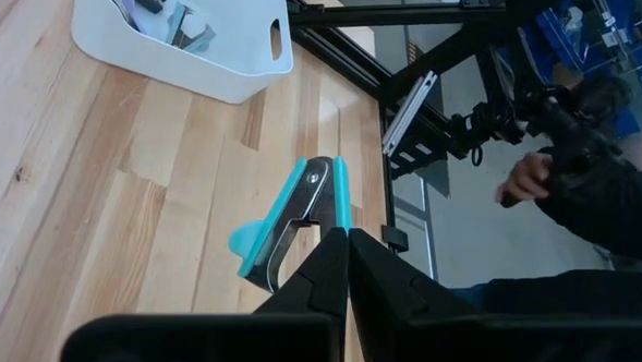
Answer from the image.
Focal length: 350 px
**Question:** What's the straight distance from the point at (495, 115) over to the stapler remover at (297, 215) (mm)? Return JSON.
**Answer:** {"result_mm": 686}

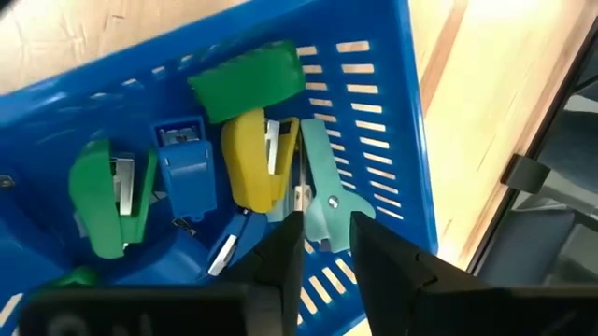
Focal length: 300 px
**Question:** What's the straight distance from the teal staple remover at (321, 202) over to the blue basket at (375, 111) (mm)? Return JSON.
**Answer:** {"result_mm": 39}

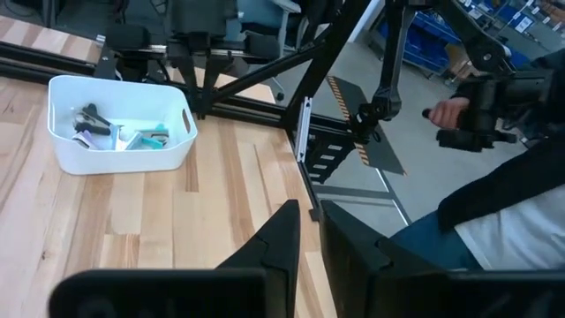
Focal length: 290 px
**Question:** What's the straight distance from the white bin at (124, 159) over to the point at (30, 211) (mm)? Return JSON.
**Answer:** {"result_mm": 126}

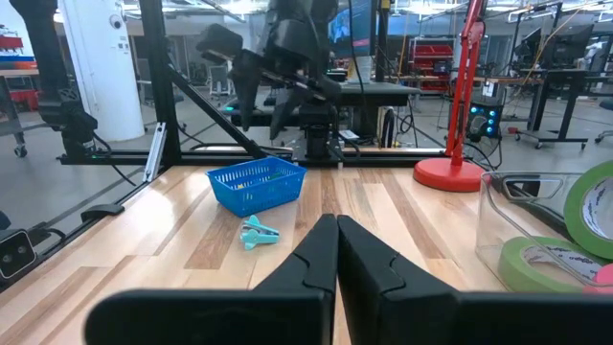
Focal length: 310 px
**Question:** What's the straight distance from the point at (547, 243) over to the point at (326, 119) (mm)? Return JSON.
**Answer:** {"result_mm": 468}

